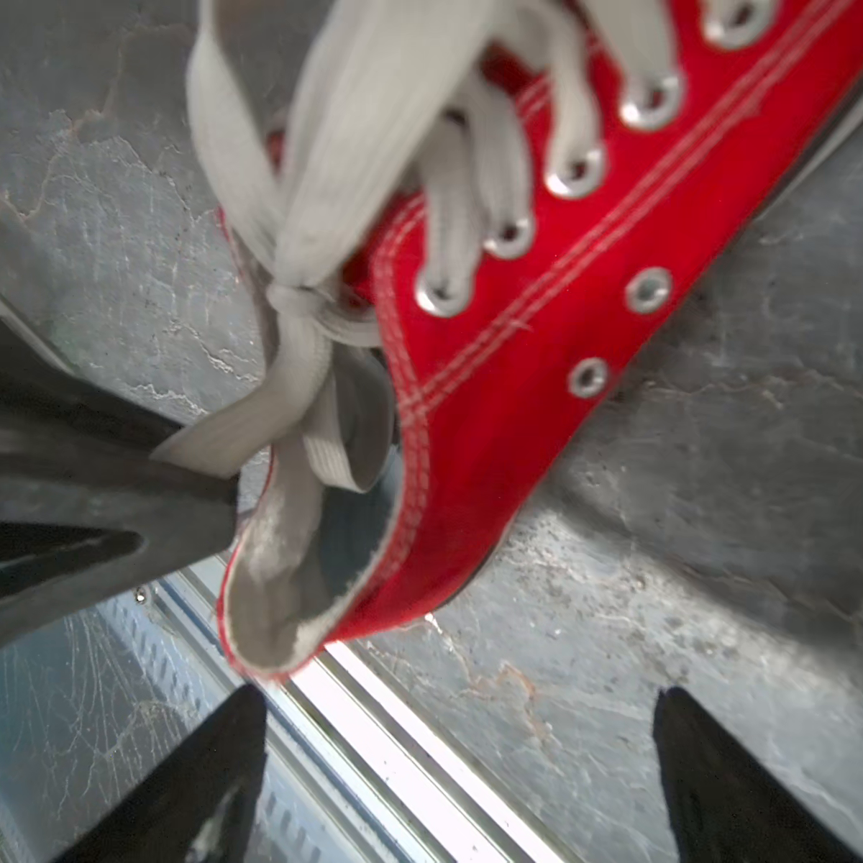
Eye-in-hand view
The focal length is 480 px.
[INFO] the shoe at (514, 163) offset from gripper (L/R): Right by 0.7 cm
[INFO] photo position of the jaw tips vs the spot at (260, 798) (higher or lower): Higher
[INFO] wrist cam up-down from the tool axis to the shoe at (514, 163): Up by 8.9 cm
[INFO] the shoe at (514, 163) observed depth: 7.7 cm
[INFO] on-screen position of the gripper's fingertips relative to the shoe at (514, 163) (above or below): Below
